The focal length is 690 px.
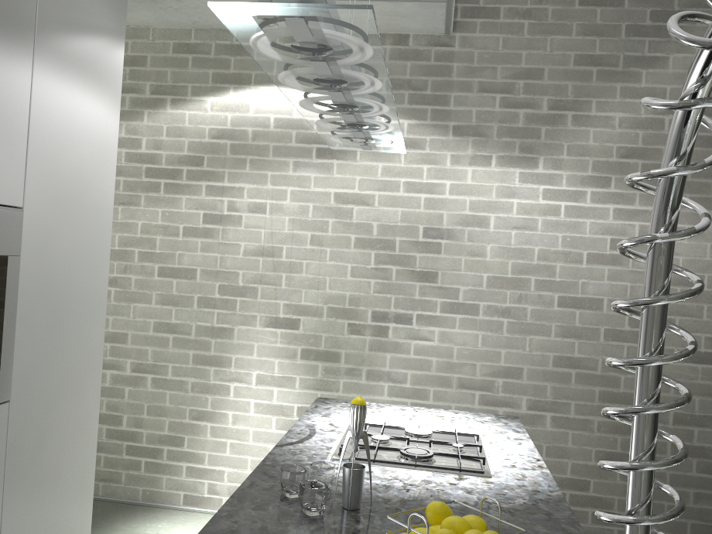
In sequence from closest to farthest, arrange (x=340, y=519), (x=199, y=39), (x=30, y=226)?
1. (x=340, y=519)
2. (x=30, y=226)
3. (x=199, y=39)

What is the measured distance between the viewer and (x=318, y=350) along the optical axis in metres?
4.16

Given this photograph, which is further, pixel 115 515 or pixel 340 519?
pixel 115 515

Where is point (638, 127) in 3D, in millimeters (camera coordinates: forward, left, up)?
(3956, -1617, 799)

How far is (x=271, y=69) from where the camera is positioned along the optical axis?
1.57 metres

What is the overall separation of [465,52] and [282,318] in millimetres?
1930

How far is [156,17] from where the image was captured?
4.11 meters

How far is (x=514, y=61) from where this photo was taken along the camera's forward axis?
13.2 feet

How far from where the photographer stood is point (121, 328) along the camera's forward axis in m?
4.30

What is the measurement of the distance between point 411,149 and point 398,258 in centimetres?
65

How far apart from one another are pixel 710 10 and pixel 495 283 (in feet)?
6.41

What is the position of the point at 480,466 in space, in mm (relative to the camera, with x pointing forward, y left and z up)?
(2202, -396, -635)

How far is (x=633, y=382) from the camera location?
3.96 meters

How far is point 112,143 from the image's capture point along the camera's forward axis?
3098 mm

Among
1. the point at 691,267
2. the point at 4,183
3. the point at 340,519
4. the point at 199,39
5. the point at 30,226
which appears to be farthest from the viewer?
the point at 199,39

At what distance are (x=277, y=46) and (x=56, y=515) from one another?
2347 mm

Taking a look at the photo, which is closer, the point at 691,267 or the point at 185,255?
the point at 691,267

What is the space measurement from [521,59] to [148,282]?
2634mm

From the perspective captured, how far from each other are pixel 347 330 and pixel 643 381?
153 inches

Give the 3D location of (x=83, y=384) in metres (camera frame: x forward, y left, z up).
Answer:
(2.99, 1.20, -0.51)

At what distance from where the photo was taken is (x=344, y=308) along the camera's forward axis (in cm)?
414

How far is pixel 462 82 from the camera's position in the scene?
160 inches

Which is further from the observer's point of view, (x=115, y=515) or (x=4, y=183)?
(x=115, y=515)
